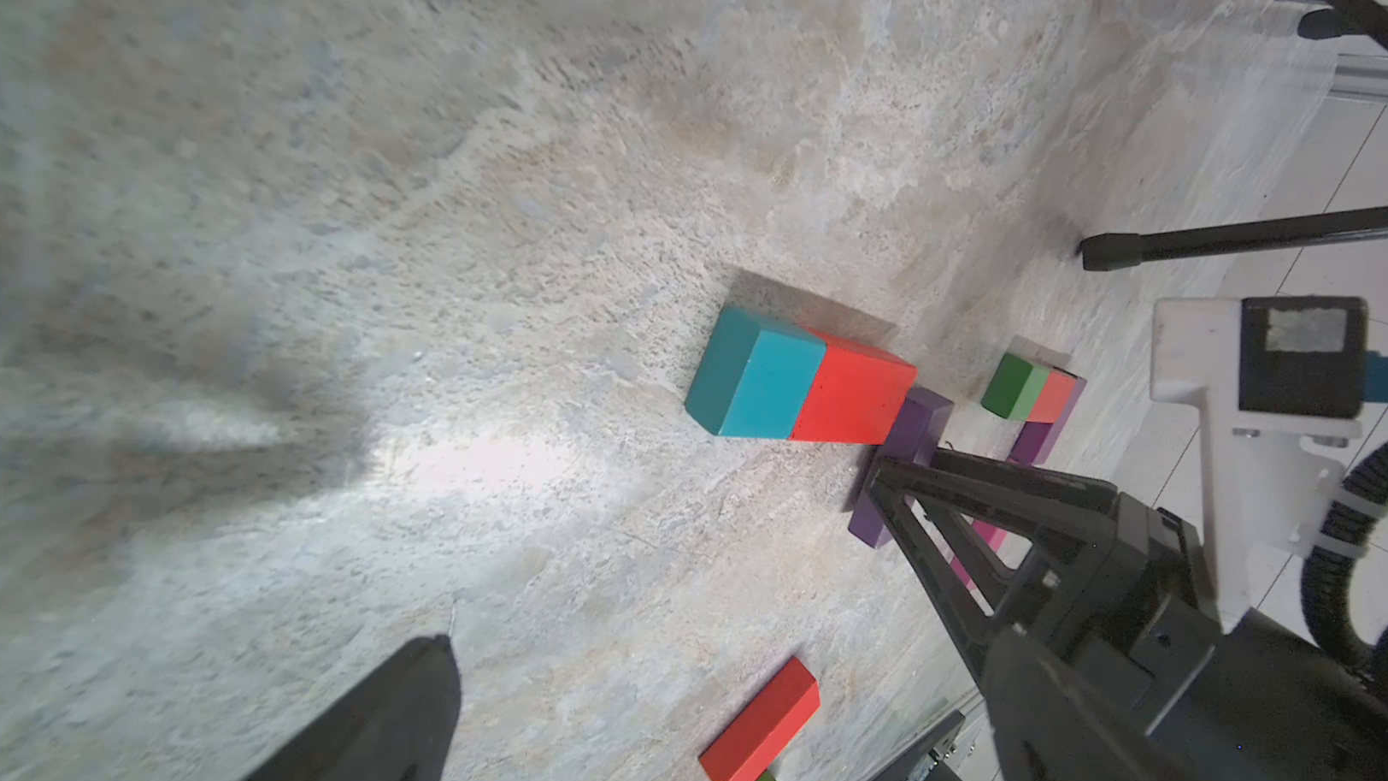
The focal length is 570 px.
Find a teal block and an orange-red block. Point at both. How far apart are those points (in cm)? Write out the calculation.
Teal block: at (749, 387), depth ≈ 14.4 cm
Orange-red block: at (863, 381), depth ≈ 17.9 cm
Offset in the image plane ≈ 3.7 cm
Depth offset = 17.9 - 14.4 = 3.5 cm
Distance = sqrt(offset in the image plane^2 + depth offset^2) = sqrt(3.7^2 + 3.5^2) = 5.1 cm
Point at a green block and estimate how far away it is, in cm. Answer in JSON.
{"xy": [1017, 381], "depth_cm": 28.6}
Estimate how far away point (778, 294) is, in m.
0.16
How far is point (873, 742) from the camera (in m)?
0.43
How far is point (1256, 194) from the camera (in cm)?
55.8
